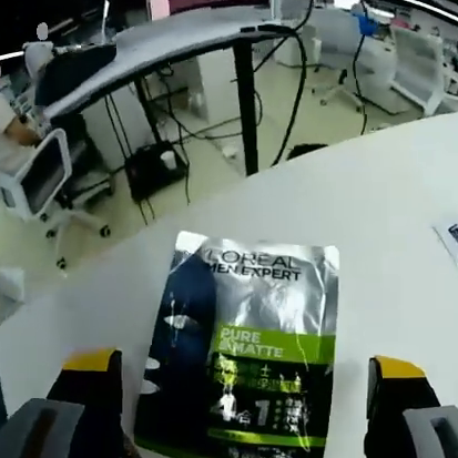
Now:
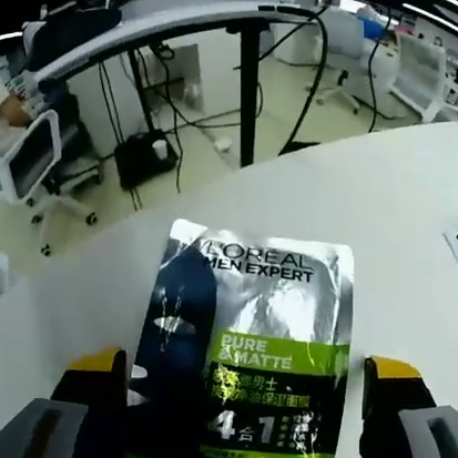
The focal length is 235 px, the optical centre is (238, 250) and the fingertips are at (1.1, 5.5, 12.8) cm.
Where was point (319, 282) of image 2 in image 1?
[307, 280]
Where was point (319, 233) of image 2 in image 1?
[313, 235]
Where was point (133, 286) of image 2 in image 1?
[144, 292]
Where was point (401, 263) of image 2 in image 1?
[390, 259]
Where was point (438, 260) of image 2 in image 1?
[430, 255]
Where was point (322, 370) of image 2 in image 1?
[311, 358]
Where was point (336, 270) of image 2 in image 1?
[323, 268]
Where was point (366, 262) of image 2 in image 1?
[355, 260]
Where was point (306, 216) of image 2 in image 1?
[302, 220]
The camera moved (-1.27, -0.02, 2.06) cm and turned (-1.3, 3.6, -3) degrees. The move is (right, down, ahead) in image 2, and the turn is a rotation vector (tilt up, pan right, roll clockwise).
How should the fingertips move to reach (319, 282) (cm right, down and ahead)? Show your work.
Same point in image 1: (307, 280)
Lens distortion: small
With the camera's turn undone = (307, 280) rotated by (1.3, -3.6, 3) degrees = (290, 277)
Disparity in x = 290 - 319 = -29 px
Pixels from centre = 290 - 238 = 52 px
Depth = (focal length · move right - pixels from centre · move ahead) / disparity = (235 · (-1.27) - 52 · 2.06) / (-29) = (-298.45 - 107.12) / (-29) = -405.57 / (-29) = 14.0 cm
Right of the camera ≈ 5.1 cm
Down from the camera ≈ 2.0 cm
From the fingertips = (right, down, depth) - fingertips = (5.1, 2.0, 14.0) - (1.1, 5.5, 12.8) = (4.0, -3.5, 1.2) cm
Between the fingers? no
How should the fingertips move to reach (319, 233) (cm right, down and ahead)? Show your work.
Same point in image 1: (313, 235)
Lens distortion: too large to triangulate
Estimated depth ≈ 15.3 cm
Right of the camera ≈ 5.6 cm
Down from the camera ≈ -1.2 cm
From the fingertips = (right, down, depth) - fingertips = (5.6, -1.2, 15.3) - (1.1, 5.5, 12.8) = (4.5, -6.7, 2.5) cm
Between the fingers? no
